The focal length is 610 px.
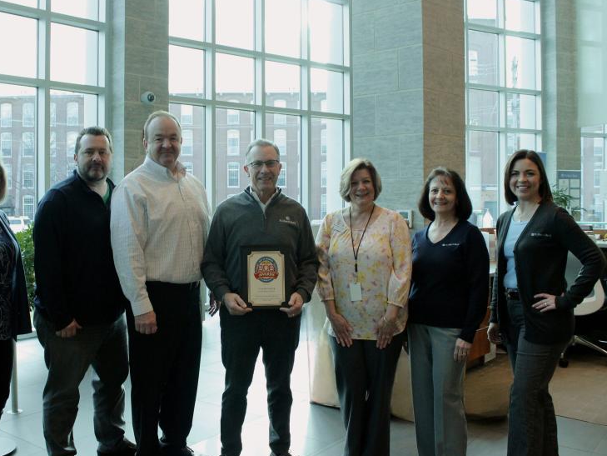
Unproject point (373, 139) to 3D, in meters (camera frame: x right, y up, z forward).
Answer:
(0.72, 0.91, 6.30)

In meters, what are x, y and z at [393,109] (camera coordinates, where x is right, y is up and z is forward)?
(0.90, 1.19, 6.17)

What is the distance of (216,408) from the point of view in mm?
4596

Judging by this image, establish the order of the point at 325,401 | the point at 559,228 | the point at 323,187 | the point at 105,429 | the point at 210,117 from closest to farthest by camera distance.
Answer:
the point at 559,228 → the point at 105,429 → the point at 325,401 → the point at 210,117 → the point at 323,187

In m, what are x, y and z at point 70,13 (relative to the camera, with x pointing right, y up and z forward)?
(-2.82, 2.59, 7.19)

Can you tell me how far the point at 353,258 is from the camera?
3.23m

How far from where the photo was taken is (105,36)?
7384 millimetres

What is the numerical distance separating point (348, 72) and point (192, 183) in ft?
24.9

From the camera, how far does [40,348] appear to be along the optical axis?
6.39 metres

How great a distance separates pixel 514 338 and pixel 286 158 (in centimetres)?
696

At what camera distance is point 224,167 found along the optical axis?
8.81m

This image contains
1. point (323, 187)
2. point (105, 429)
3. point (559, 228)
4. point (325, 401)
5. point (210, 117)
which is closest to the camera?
point (559, 228)

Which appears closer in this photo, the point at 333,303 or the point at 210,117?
the point at 333,303

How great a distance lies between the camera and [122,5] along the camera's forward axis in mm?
7227

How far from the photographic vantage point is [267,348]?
10.4ft

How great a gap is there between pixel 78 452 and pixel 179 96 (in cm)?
565

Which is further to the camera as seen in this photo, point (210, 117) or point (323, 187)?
point (323, 187)

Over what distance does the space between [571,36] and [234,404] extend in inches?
532

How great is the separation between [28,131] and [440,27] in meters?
4.75

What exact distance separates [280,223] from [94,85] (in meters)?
5.15

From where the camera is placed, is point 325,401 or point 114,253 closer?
point 114,253

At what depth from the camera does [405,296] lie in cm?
315

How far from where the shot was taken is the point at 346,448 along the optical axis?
3.33 m
